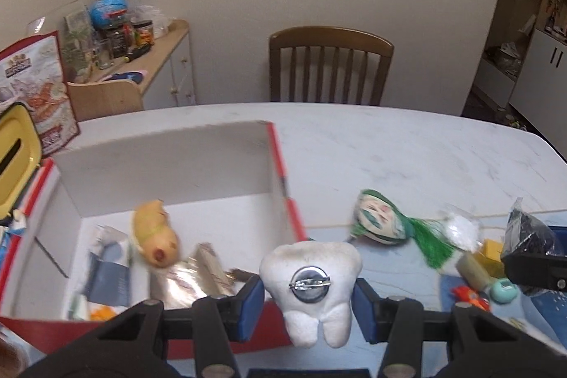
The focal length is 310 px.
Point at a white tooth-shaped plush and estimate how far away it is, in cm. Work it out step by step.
Pixel: (338, 259)
Opposite edges: (309, 346), (311, 241)
Span in the image = sqrt((311 - 309)**2 + (346 - 241)**2) = 105 px
Actual span ~ 5.2 cm
Distance = focal length * actual span / span in the image = 310 * 5.2 / 105 = 15.4 cm
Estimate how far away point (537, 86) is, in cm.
185.1
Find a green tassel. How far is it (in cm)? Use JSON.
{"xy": [434, 248], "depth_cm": 35.3}
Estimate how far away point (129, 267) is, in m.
0.28
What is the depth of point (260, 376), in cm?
5.8
